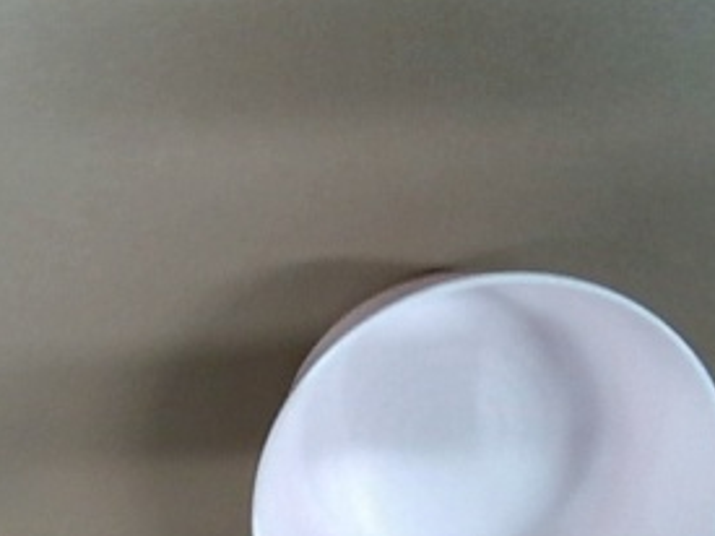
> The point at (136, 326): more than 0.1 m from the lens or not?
Yes.
